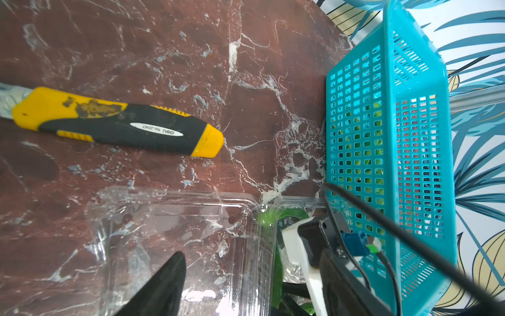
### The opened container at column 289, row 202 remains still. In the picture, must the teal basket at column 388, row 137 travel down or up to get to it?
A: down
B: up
A

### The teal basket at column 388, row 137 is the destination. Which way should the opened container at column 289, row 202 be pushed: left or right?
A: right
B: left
A

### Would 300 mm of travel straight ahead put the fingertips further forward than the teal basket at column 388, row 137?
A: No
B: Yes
B

